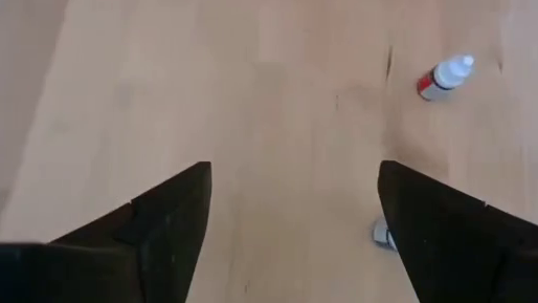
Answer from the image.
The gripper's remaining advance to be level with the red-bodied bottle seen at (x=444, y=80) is 5 in.
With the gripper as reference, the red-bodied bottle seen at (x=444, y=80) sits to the right.
